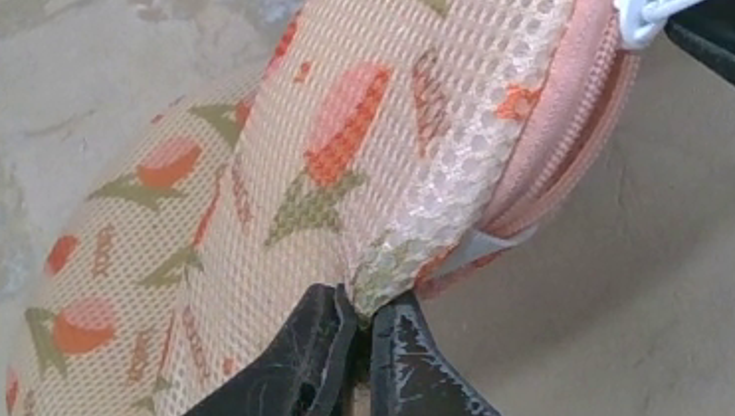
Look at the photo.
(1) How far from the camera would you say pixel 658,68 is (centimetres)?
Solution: 33.6
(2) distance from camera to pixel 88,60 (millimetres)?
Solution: 393
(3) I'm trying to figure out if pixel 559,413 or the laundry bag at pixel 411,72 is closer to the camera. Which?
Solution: laundry bag at pixel 411,72
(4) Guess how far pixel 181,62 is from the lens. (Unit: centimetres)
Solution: 38.2
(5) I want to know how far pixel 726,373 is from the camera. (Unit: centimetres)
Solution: 29.8
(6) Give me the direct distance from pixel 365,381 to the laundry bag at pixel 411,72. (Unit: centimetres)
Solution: 5.1
